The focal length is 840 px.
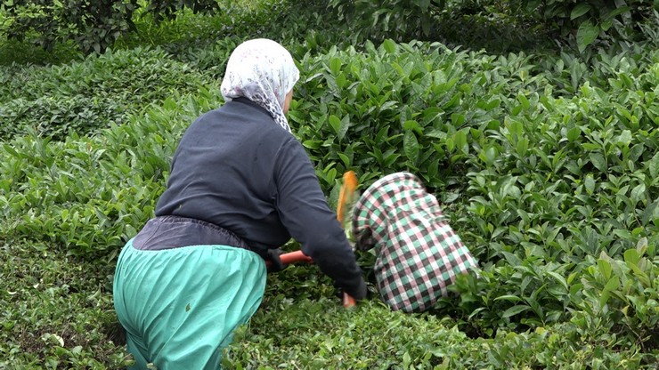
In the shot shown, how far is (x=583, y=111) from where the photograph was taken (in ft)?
13.2

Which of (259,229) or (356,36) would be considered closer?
(259,229)

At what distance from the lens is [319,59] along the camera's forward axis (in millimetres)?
4660

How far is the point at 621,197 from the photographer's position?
351 centimetres

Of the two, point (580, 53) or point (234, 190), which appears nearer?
point (234, 190)

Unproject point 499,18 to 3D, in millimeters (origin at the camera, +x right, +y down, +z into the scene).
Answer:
(1369, -1348, 6777)

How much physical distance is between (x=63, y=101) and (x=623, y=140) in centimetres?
417

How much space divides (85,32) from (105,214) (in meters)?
4.33

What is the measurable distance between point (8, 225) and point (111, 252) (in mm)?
476

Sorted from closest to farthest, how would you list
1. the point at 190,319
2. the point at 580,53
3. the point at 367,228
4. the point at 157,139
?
the point at 190,319 → the point at 367,228 → the point at 157,139 → the point at 580,53

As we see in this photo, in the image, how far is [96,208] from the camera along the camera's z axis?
12.4 ft

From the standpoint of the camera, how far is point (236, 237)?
10.2ft

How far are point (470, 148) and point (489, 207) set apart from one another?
1.92 feet

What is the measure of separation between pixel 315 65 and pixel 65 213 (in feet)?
5.26

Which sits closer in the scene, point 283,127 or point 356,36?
point 283,127

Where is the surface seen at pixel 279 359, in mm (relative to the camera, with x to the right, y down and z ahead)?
(-171, 593, 2846)

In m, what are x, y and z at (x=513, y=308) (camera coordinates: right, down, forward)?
(0.69, 0.47, 3.17)

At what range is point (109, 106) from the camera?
6.20 meters

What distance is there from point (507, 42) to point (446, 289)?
119 inches

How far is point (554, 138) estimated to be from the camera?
3.95 metres

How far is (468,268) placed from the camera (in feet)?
11.2

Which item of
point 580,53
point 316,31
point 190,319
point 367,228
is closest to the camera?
point 190,319

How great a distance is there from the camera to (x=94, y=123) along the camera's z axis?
6.10 meters
